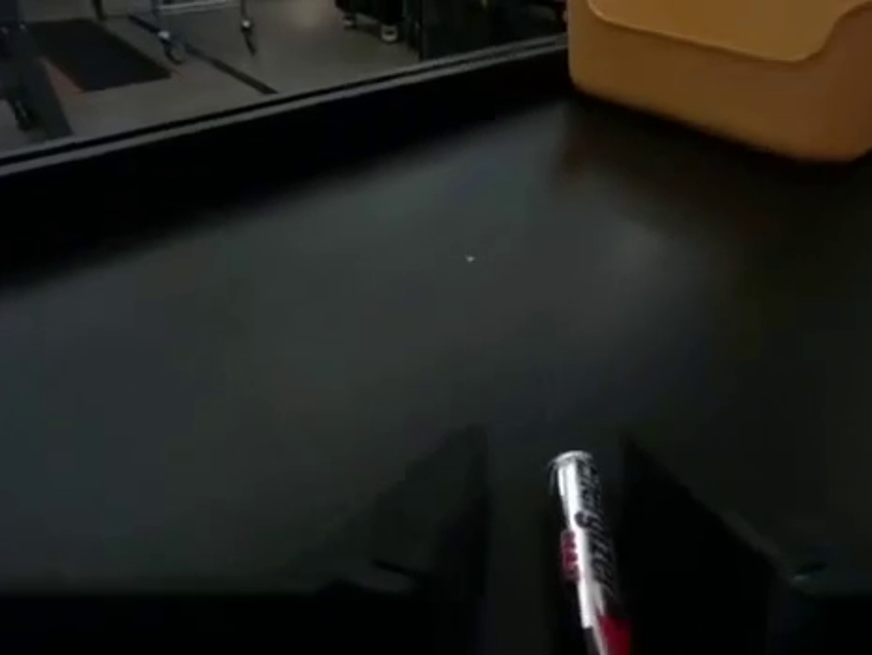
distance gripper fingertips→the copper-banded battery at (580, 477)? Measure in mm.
12
